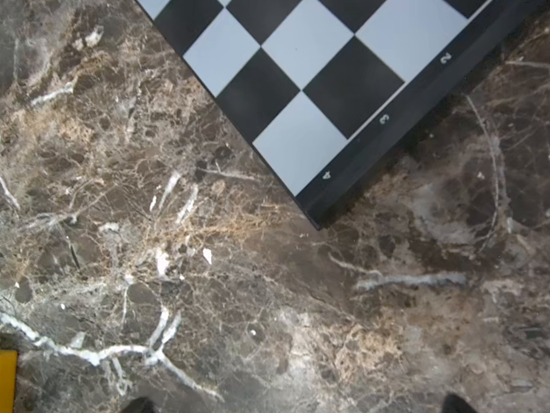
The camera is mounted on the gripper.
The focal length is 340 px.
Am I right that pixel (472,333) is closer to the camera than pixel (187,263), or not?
Yes.
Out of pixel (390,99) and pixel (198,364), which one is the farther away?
pixel (198,364)
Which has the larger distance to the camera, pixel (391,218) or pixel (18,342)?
pixel (18,342)
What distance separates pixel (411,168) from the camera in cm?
16.2
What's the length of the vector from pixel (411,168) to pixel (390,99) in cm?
3.6
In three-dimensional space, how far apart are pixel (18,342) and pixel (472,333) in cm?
27.7
